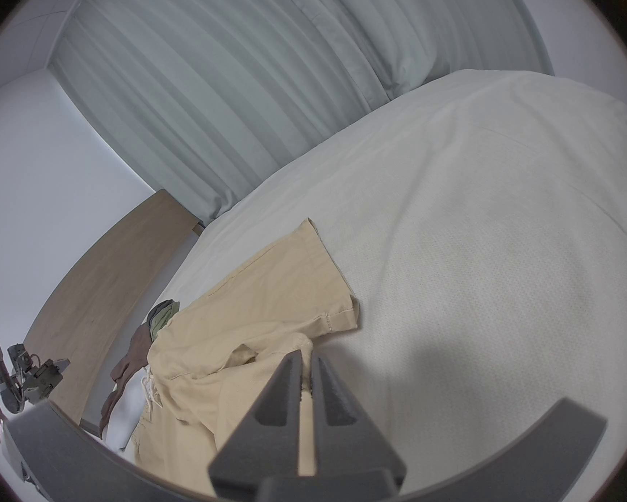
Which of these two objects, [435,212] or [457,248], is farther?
[435,212]

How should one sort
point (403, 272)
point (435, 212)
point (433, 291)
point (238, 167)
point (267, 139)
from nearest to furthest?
point (433, 291)
point (403, 272)
point (435, 212)
point (267, 139)
point (238, 167)

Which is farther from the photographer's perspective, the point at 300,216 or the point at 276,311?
the point at 300,216

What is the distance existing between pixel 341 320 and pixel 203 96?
127.7 centimetres

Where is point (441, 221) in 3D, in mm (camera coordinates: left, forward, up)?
(-120, 157, 28)

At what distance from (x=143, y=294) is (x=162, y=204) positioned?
650mm

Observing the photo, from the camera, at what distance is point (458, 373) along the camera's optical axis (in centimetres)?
7.9

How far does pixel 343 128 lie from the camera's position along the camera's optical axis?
3.065ft

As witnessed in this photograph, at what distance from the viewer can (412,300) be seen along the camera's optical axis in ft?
0.418

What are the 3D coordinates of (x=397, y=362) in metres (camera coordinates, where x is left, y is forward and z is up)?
(-0.055, 0.106, -0.072)

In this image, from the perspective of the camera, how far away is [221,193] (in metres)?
1.197

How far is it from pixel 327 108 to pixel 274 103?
282mm

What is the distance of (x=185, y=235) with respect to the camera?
1.154m

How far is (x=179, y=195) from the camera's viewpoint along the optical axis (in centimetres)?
112.7

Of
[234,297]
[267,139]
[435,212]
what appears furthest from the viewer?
[267,139]

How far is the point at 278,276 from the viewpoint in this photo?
0.240 m

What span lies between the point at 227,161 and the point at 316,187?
0.940 metres

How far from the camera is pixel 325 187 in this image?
398mm

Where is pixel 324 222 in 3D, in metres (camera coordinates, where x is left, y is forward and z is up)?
(-0.018, 0.295, 0.045)

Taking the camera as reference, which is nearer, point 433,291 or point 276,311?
point 433,291

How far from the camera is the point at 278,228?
0.396 meters

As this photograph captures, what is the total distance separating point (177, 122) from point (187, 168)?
306mm

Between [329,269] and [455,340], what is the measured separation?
132 mm
